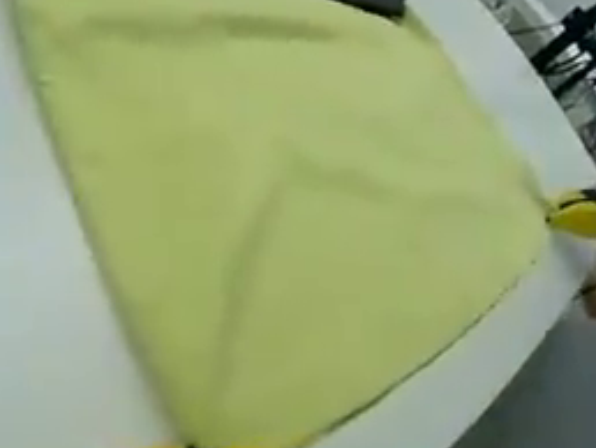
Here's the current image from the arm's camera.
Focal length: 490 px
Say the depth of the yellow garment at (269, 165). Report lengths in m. 0.193 metres or so.
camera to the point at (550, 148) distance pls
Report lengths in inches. Somewhere near 20.3 inches.
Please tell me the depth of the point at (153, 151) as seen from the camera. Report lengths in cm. 16.4 centimetres from the camera.
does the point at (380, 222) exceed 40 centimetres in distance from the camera No
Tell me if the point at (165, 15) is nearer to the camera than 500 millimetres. Yes
